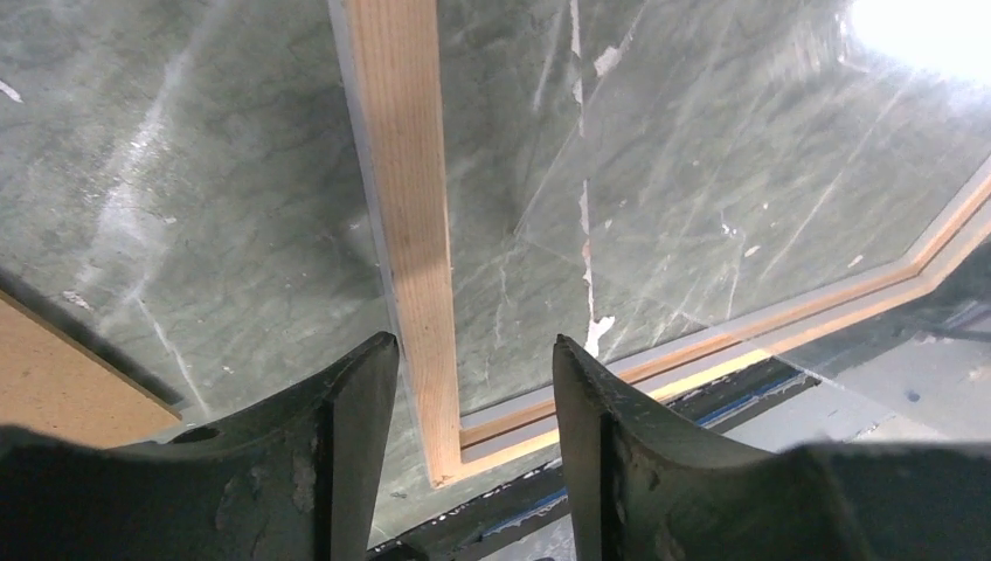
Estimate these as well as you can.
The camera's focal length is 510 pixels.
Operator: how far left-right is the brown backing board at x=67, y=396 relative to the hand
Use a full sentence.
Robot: The sideways correction needed to align the end effector with the brown backing board at x=67, y=396 is 10.9 centimetres left.
